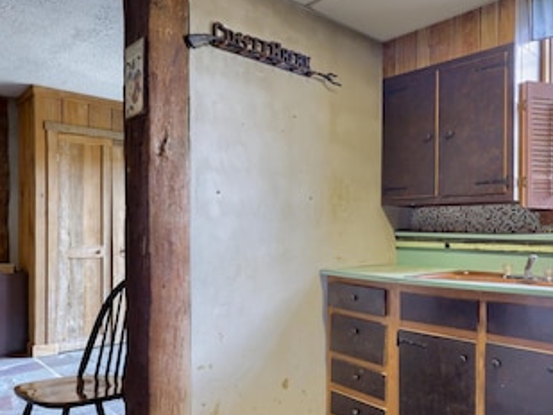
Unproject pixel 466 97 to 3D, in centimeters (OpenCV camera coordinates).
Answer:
(104, -60, 249)

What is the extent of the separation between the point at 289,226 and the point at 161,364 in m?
0.90

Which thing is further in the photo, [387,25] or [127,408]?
[387,25]

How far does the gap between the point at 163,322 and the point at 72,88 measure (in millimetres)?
3495

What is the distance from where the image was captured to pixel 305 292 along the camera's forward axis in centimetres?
262

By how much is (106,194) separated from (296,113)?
3106mm

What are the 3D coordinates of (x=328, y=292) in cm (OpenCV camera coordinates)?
(31, 48, 270)

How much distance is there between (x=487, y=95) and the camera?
2385mm

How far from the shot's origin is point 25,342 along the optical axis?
498 centimetres

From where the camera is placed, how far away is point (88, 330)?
5101 millimetres

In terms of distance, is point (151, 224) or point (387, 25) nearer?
point (151, 224)

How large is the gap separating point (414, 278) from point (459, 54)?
132cm

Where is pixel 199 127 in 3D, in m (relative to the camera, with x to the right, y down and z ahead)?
(-0.31, -0.35, 2.26)

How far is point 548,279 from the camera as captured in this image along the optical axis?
208cm

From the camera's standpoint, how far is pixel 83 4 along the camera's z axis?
3.09m

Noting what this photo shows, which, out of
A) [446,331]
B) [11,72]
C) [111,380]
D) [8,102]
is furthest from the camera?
[8,102]

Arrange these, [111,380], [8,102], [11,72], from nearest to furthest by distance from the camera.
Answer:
1. [111,380]
2. [11,72]
3. [8,102]

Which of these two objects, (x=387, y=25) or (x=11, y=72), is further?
(x=11, y=72)

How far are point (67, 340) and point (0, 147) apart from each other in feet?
6.86

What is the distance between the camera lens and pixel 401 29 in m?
2.80

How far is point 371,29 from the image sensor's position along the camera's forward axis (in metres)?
2.85

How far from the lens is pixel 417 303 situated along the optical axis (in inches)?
85.0

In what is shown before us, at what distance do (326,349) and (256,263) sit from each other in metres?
0.69
